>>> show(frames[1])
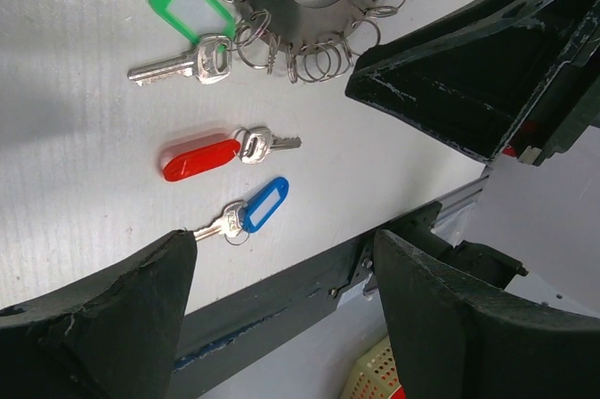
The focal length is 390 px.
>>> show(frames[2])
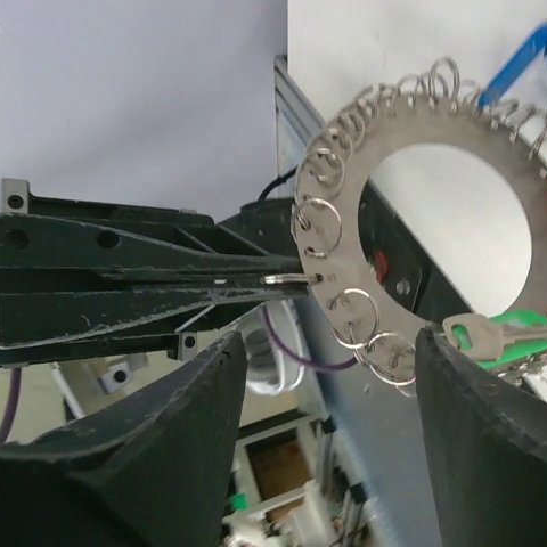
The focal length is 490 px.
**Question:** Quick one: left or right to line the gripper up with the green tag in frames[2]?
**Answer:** right

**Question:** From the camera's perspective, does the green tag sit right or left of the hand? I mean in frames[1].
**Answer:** left

